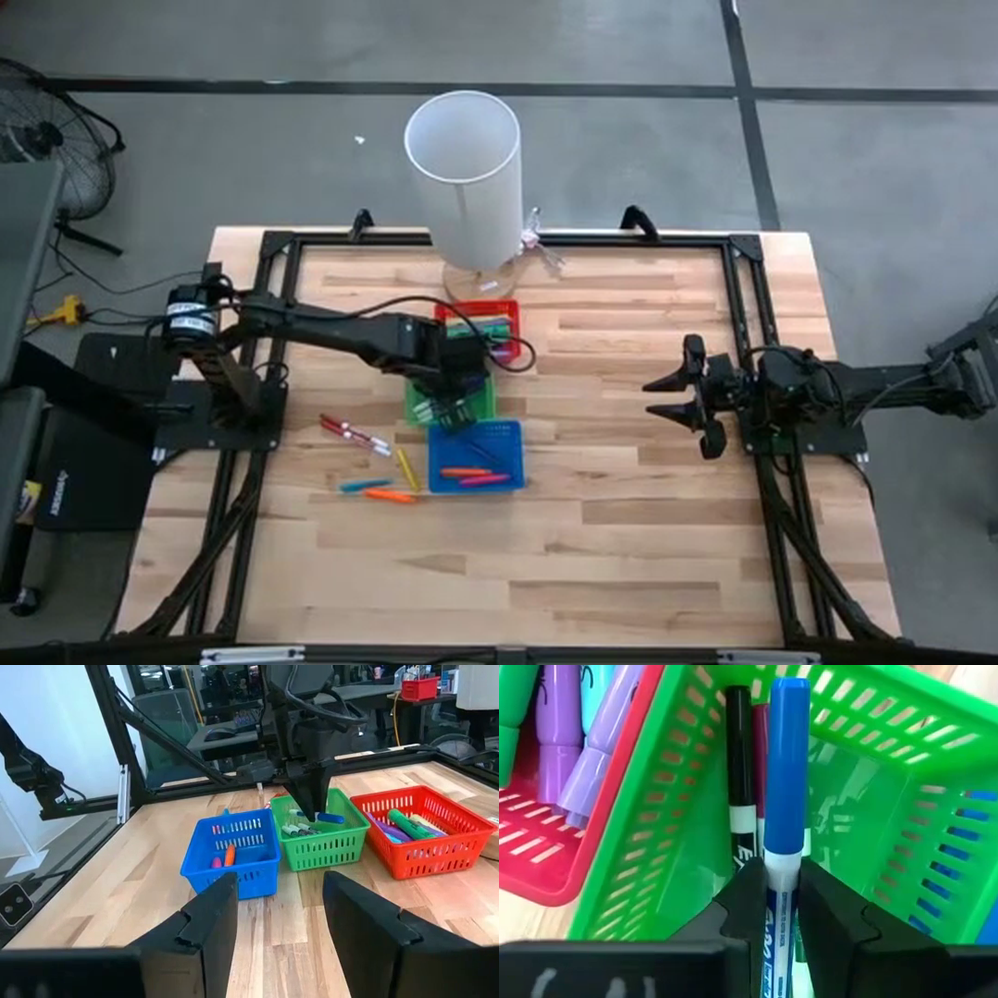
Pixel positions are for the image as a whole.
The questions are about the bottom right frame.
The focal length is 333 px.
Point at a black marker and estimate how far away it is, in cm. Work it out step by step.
Location: (740, 776)
Endpoints: (728, 777), (753, 776)
Size in pixels = √((753 − 728)² + (777 − 776)²) = 25 px
True size ≈ 1.0 cm
Depth = focal length × true size / size in pixels = 333 × 1.0 / 25 = 13.3 cm
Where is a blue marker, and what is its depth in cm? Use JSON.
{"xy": [784, 785], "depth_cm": 8.7}
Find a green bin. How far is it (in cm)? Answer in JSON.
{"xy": [917, 776], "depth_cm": 14.2}
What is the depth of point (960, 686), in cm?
14.2
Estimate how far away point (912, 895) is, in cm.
12.5
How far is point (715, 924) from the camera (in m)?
0.06
